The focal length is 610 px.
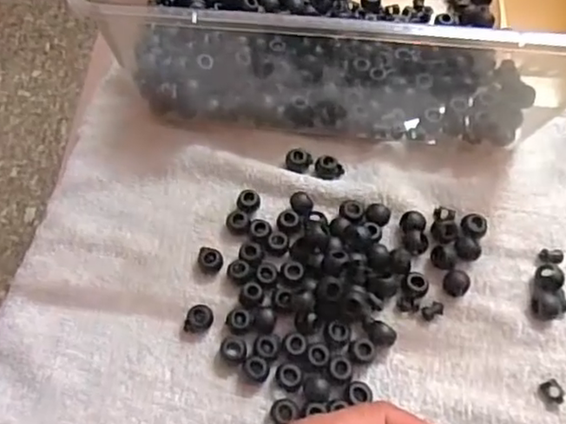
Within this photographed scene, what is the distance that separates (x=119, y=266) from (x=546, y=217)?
27.4cm

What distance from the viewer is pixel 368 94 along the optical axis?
42.1 cm

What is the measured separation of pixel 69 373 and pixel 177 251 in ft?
0.315

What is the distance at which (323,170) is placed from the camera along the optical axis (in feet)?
1.389

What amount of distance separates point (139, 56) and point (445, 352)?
0.858ft

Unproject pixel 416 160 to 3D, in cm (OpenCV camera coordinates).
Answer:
(8.9, -3.6, 42.9)

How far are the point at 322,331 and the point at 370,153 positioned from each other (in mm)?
127

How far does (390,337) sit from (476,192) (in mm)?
115

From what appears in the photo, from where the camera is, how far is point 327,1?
1.542ft

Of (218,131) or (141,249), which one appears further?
(218,131)

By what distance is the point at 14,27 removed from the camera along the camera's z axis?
109.8cm

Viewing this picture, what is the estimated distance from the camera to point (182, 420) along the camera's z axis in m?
0.356

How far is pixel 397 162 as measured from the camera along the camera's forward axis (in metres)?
0.427

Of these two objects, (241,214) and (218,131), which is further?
(218,131)

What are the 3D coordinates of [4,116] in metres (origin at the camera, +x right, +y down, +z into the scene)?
(-0.487, -0.165, 1.017)

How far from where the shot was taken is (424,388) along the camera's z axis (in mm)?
371

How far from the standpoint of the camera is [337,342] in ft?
1.211

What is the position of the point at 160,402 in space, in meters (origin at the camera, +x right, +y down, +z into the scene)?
(-0.071, 0.108, 0.358)

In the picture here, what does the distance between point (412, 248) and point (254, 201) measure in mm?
102

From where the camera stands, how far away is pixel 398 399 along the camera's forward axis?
368mm
